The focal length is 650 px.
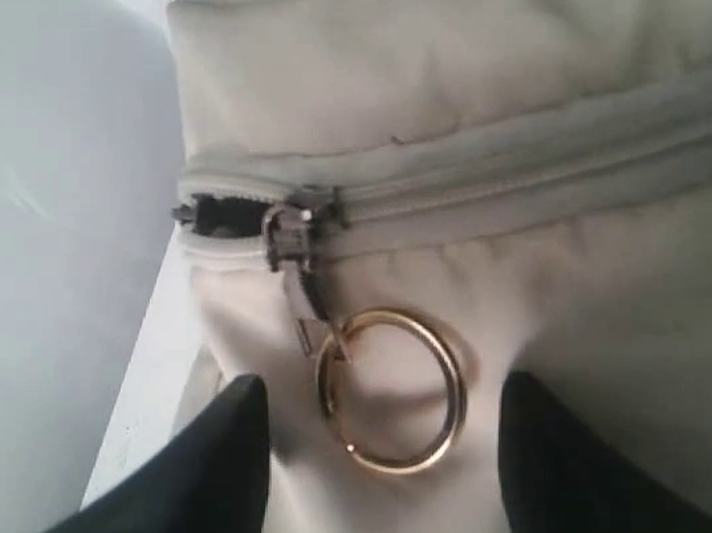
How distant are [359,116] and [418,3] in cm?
2.2

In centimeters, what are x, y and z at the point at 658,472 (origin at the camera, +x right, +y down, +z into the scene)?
(4.9, 3.4, 10.7)

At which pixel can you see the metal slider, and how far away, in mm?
(285, 230), 118 mm

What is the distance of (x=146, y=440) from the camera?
467 mm

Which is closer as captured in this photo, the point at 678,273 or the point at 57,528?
the point at 57,528

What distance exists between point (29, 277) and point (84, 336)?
68mm

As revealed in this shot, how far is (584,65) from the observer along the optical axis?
4.01 inches

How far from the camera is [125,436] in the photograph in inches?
19.28

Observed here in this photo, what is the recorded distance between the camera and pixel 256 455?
0.11 meters

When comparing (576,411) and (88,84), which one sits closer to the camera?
(576,411)

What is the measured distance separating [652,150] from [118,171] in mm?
609

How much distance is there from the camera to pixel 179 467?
3.40 inches

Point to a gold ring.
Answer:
(393, 391)

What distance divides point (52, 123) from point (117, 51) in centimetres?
12.4

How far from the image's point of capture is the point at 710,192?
0.322 ft

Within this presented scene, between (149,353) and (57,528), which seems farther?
(149,353)

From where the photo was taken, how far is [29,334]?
539 millimetres

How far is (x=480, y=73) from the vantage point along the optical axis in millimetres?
109

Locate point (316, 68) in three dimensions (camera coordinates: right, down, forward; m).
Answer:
(-0.007, -0.036, 0.119)
